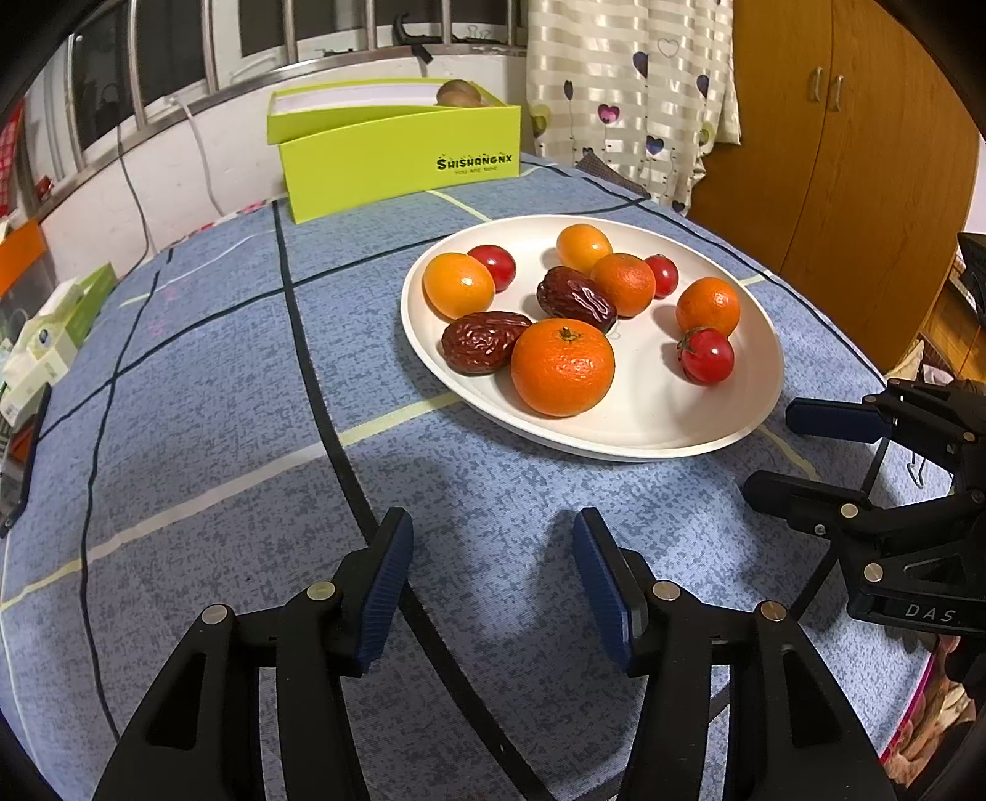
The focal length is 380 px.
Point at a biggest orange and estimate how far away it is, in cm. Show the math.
Location: (562, 363)
Endpoints: (511, 367), (614, 367)
Size in pixels = 614 - 511 = 103 px
Real size ≈ 3.8 cm
Distance = focal length * real size / size in pixels = 380 * 3.8 / 103 = 14.0 cm
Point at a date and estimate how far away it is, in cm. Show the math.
Location: (477, 343)
Endpoints: (486, 312), (486, 374)
Size in pixels = 374 - 312 = 62 px
Real size ≈ 2.7 cm
Distance = focal length * real size / size in pixels = 380 * 2.7 / 62 = 16.5 cm
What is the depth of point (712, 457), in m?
0.139
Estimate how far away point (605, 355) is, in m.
0.134
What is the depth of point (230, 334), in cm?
20.0
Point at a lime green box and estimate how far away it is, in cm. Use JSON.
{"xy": [344, 157], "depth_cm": 29.3}
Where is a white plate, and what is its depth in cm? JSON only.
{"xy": [652, 415], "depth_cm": 15.1}
